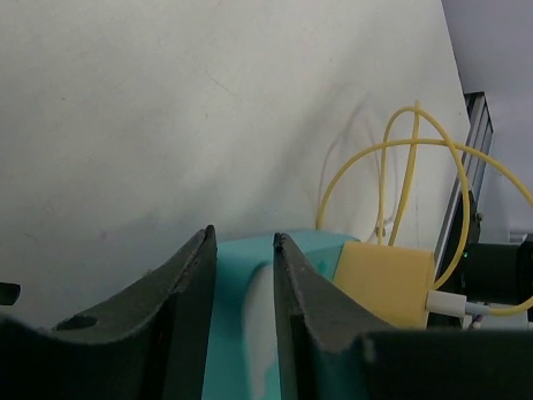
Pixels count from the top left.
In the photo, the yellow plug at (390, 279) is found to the right of the gripper.
